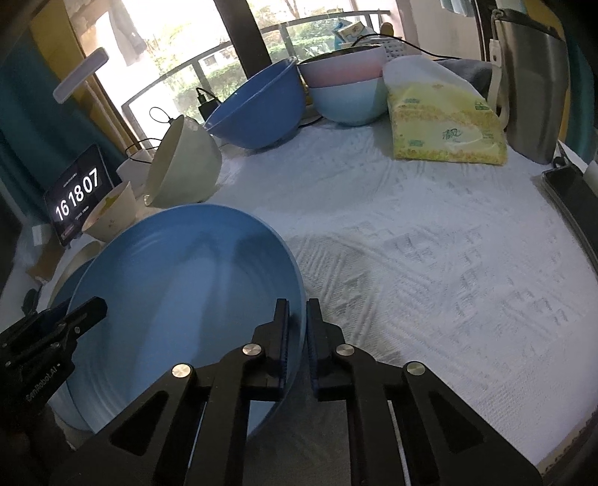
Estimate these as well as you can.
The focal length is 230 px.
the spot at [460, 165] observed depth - 16.3 cm
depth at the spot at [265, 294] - 13.8 cm
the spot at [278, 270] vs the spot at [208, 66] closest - the spot at [278, 270]
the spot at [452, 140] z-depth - 15.7 cm
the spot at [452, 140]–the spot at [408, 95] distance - 5.8 cm
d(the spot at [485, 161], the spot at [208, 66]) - 200.7 cm
